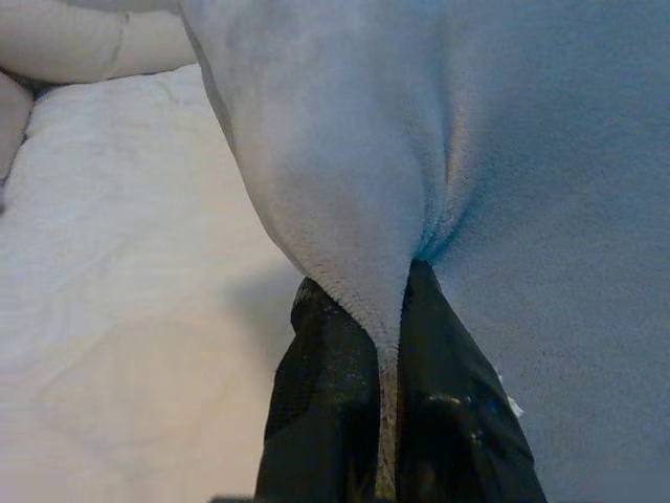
Estimate the distance from the camera to pixel [501, 346].
1. 45 mm
2. 216 mm
3. 20 mm
4. 98 mm
Answer: 4. 98 mm
Between pixel [376, 440] and pixel [441, 188], which is at greater depth?
1. pixel [376, 440]
2. pixel [441, 188]
Answer: 2. pixel [441, 188]
Distance from pixel [376, 440] to pixel [501, 346]?
1. 76 mm
2. 124 mm
3. 47 mm
Answer: 3. 47 mm
Depth of pixel [406, 195] from the viewer?
1. 43 mm
2. 318 mm
3. 163 mm
4. 84 mm
Answer: 4. 84 mm
Pixel [408, 349] is less than 80 mm from camera, true?
1. No
2. Yes
Answer: 2. Yes
Could you work out the distance between pixel [408, 349] and pixel [441, 188]?
1. 98 mm
2. 21 mm
3. 45 mm
Answer: 3. 45 mm
What's the range from the camera to pixel [485, 260]?
1. 101 mm
2. 47 mm
3. 10 mm
4. 22 mm
Answer: 1. 101 mm
What's the depth of pixel [428, 296] in this frame?
1. 112 mm
2. 42 mm
3. 69 mm
4. 182 mm
Answer: 3. 69 mm
